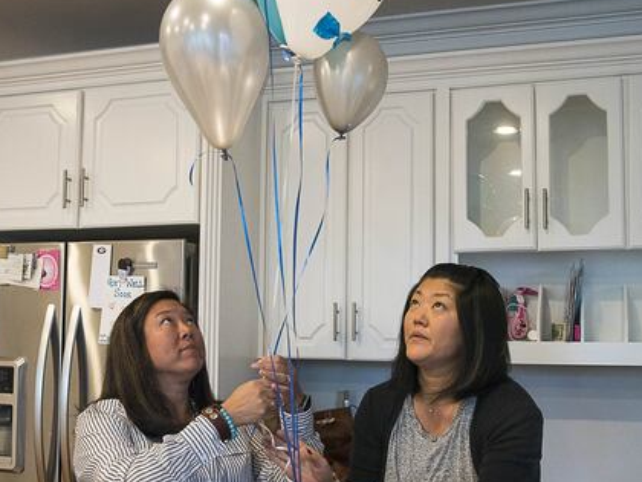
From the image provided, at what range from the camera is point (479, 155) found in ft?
9.42

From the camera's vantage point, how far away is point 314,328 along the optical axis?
2.93m

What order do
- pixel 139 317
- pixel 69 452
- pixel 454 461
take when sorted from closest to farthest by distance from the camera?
pixel 454 461, pixel 139 317, pixel 69 452

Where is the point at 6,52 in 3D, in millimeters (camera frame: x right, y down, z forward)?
(-1397, -836, 3667)

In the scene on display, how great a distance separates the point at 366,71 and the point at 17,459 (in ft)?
6.28

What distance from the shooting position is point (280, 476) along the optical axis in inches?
70.8

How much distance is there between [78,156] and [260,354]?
0.97 metres

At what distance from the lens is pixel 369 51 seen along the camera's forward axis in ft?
5.57

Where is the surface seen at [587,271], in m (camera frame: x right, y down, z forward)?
(0.94, 0.11, 2.95)

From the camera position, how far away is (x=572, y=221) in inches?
109

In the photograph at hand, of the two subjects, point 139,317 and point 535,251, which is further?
point 535,251

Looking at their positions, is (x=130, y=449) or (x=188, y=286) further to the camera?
(x=188, y=286)

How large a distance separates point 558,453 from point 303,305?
1053mm

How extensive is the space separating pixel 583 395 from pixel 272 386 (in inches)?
68.8

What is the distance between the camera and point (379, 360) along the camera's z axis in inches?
113

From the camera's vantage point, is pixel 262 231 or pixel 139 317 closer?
pixel 139 317

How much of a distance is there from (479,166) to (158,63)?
1162 mm

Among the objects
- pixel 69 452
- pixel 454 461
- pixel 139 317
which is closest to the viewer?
pixel 454 461

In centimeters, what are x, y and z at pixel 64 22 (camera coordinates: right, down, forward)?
(-101, -86, 326)

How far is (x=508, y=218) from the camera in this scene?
2807 millimetres

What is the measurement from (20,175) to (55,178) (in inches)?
6.0

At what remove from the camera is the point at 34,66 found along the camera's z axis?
9.90 feet

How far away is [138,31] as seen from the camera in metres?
3.38
